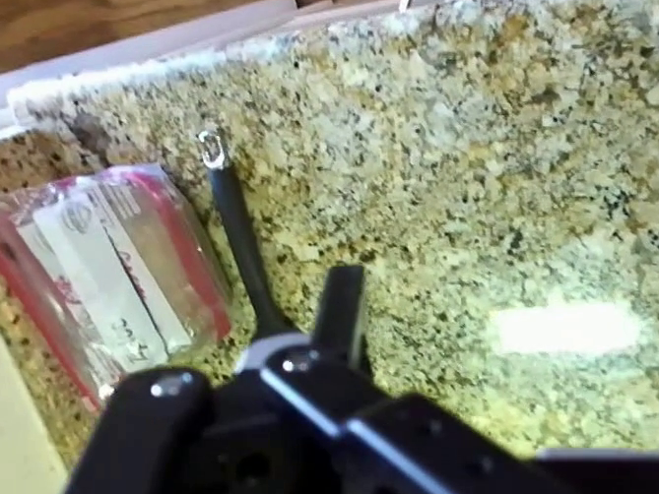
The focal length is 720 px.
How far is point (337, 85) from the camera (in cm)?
55.6
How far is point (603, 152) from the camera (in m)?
0.53
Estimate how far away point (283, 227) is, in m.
0.62
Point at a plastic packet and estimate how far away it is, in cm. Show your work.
Position in the image: (95, 243)
Edge pixels: (24, 307), (192, 214)
Apparent span = √((192 - 24)² + (307 - 214)²) = 192 px
Actual span ≈ 15.8 cm
Depth = focal length × actual span / apparent span = 720 × 15.8 / 192 = 59.2 cm
